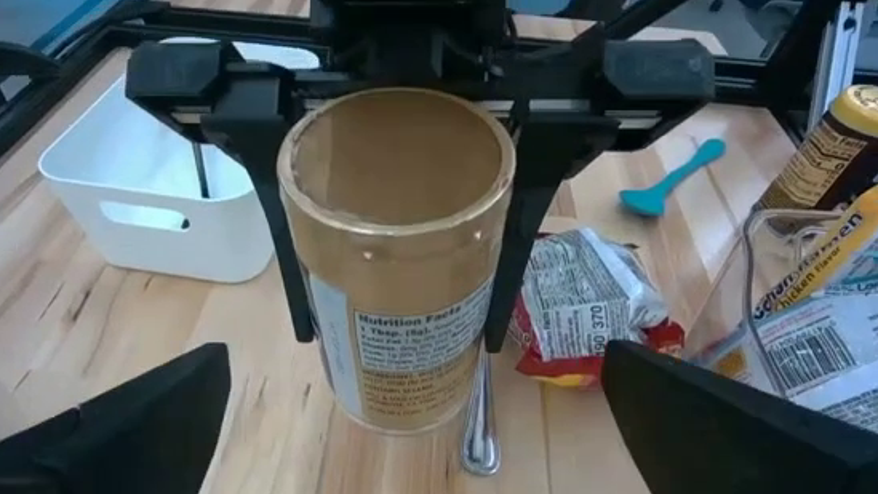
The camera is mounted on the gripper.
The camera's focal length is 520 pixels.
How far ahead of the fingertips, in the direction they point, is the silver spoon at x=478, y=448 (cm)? 14.0 centimetres
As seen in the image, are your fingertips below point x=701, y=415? no
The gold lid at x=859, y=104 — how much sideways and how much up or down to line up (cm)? right by 31.3 centimetres, up by 4.6 centimetres
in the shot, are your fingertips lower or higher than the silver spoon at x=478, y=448 higher
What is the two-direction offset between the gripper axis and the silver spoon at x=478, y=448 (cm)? right by 4.6 centimetres, down by 13.3 centimetres
